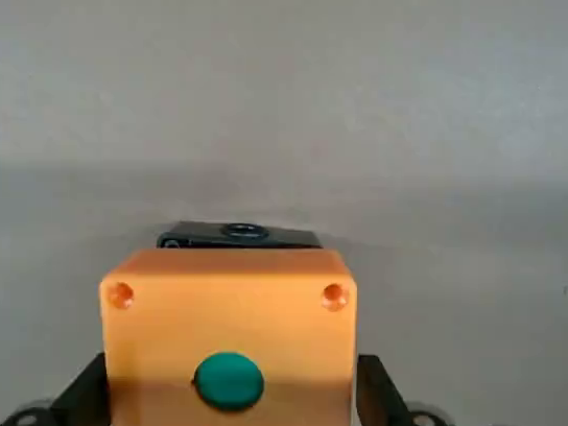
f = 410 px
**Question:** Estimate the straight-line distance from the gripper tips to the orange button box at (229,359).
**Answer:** 36 millimeters.

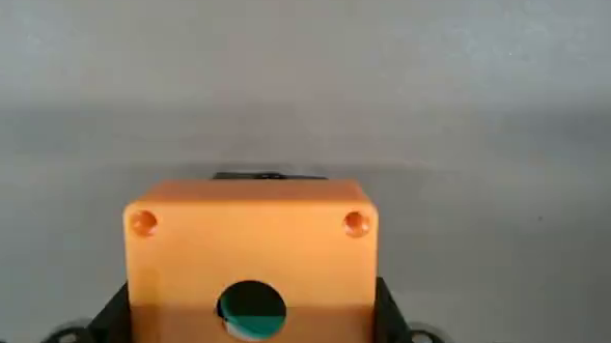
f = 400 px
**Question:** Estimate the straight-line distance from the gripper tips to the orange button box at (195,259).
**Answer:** 44 millimeters.

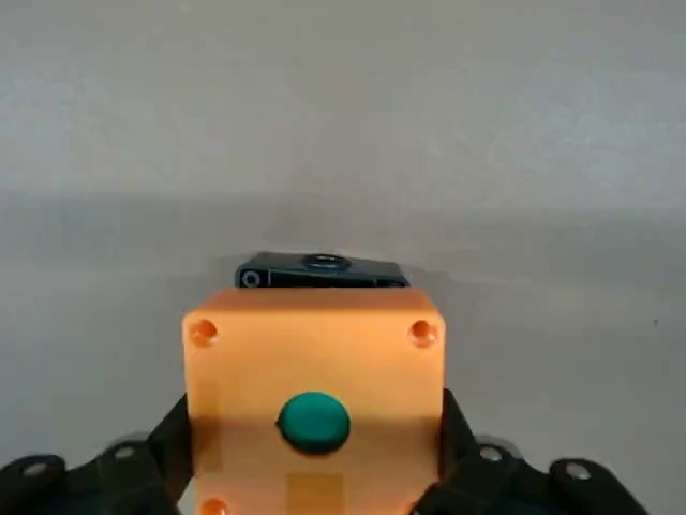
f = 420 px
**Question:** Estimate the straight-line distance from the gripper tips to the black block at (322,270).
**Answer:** 50 millimeters.

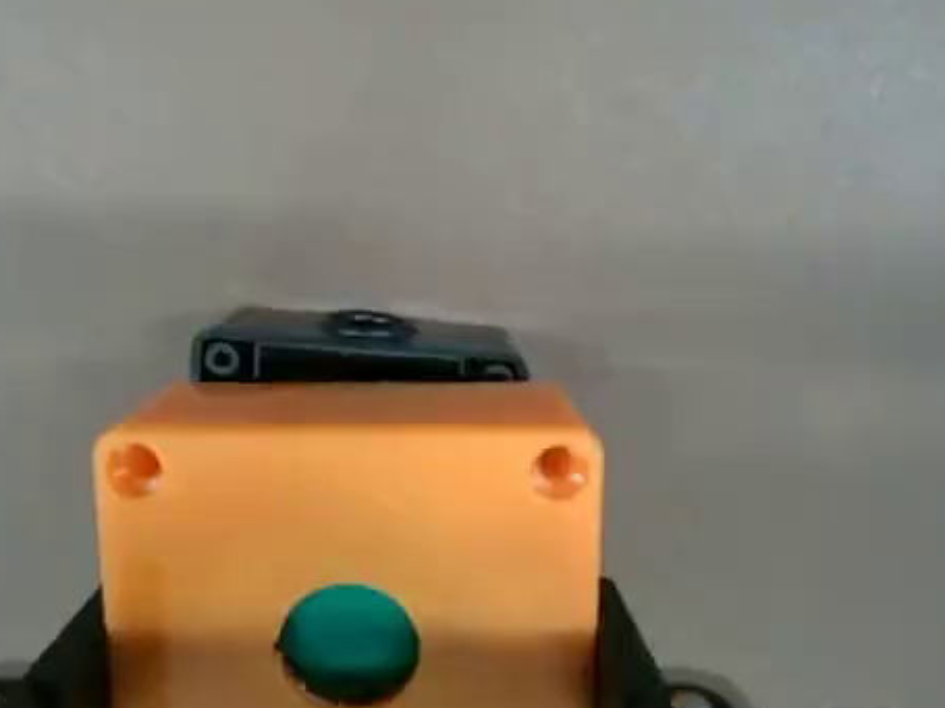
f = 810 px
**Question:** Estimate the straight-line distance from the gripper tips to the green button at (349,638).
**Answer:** 31 millimeters.

